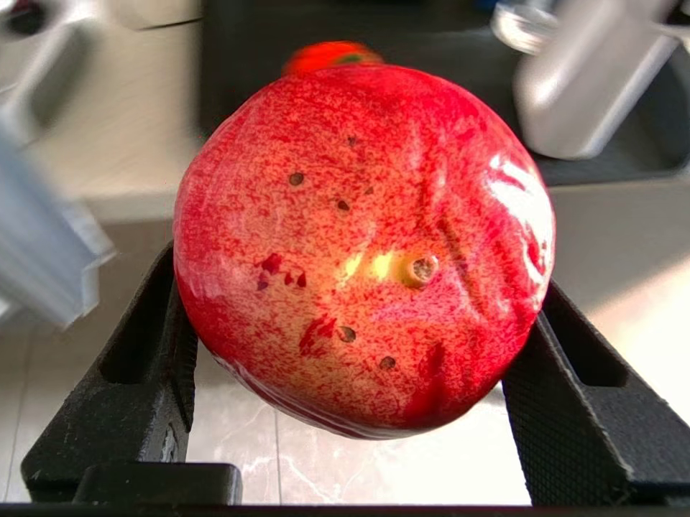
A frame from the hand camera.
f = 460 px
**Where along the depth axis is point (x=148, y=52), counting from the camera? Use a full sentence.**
In this image, the depth of point (x=148, y=52) is roughly 44.9 centimeters.

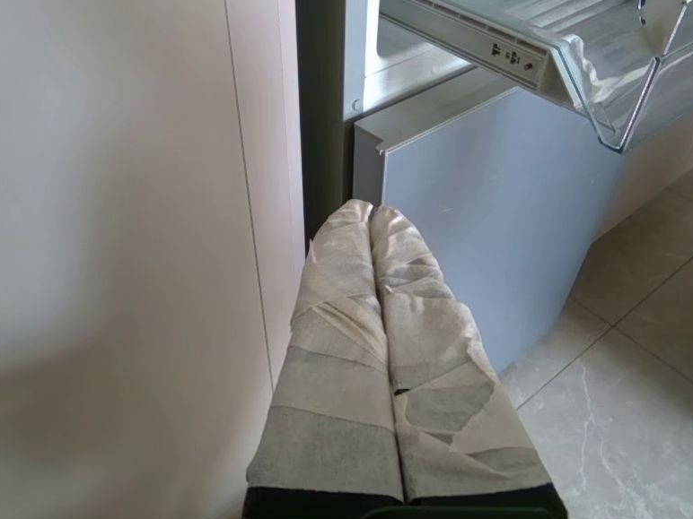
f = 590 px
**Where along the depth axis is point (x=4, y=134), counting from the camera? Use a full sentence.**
In this image, the depth of point (x=4, y=134) is roughly 38.2 centimeters.

